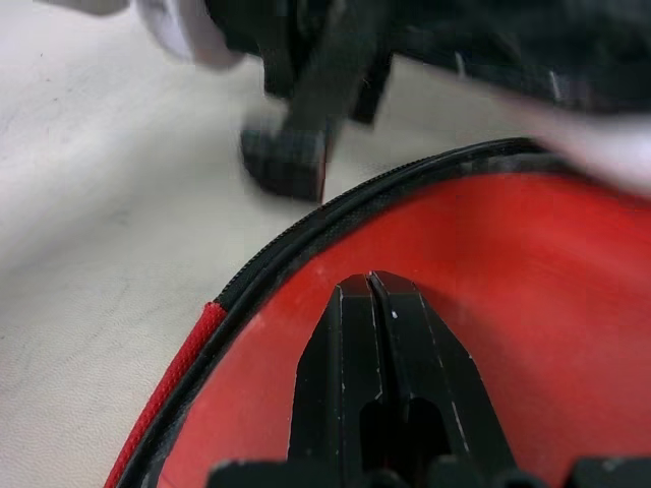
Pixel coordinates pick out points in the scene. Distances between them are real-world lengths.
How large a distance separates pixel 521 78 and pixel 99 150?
0.174m

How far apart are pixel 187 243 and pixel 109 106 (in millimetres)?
106

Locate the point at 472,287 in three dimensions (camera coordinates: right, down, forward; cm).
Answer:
(3.8, 1.1, 10.0)

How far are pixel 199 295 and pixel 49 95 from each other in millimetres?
167

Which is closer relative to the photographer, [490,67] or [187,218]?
[490,67]

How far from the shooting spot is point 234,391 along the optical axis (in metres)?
0.095

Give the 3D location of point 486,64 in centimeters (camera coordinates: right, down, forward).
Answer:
(3.3, -3.5, 7.8)

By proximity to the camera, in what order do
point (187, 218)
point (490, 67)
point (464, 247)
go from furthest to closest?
point (187, 218) > point (464, 247) > point (490, 67)

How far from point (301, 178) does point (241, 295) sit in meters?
0.042

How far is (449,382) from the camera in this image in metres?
0.063

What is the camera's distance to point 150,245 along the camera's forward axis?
0.475 feet

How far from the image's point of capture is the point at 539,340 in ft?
0.302

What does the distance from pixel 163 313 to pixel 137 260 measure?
0.083 feet

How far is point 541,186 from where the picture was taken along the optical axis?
111 mm

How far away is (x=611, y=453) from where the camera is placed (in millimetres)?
80

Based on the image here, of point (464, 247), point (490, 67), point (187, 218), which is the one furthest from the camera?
point (187, 218)

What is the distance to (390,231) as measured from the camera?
110 mm

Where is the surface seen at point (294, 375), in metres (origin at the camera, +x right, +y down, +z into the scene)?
(-0.006, 0.032, 0.096)

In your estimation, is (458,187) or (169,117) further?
(169,117)

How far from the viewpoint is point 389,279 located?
0.296 feet

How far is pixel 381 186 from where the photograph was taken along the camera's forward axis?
11.8 cm
